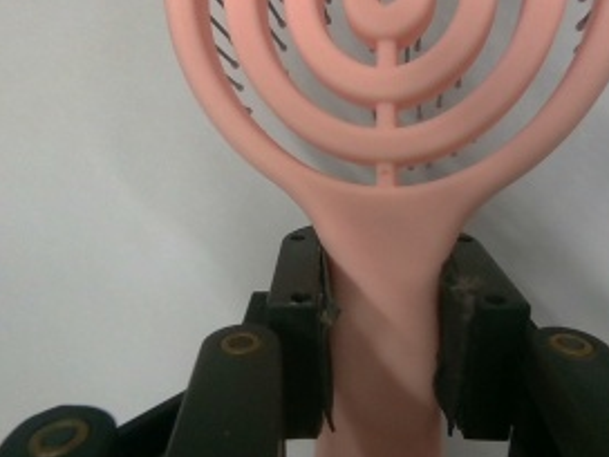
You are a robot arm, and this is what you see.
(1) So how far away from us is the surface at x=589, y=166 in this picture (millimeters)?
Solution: 136 millimeters.
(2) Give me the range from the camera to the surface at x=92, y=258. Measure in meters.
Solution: Estimated at 0.142 meters.
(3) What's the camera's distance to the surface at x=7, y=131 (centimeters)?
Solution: Roughly 15.3 centimeters from the viewpoint.
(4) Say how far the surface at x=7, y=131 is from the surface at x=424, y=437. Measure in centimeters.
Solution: The distance is about 14.6 centimeters.
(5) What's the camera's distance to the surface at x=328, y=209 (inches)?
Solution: Approximately 3.4 inches.
